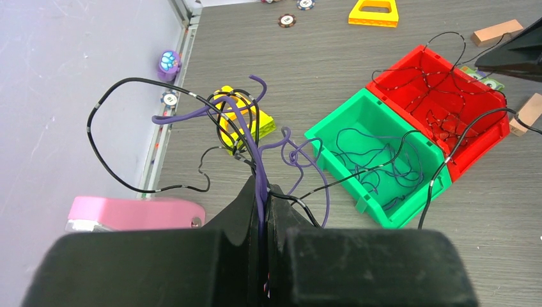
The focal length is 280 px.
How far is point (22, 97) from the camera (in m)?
0.342
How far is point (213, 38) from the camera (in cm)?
62.6
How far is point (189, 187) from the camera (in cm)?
48.4
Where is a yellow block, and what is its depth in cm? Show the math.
Pixel: (369, 18)
Opposite edges: (349, 13), (397, 13)
Apparent span = 397 − 349 = 48 px
Physical span ≈ 9.3 cm
Distance = focal length × physical span ÷ apparent span = 280 × 9.3 ÷ 48 = 54.2 cm
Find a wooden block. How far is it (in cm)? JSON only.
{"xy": [486, 36], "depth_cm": 49.0}
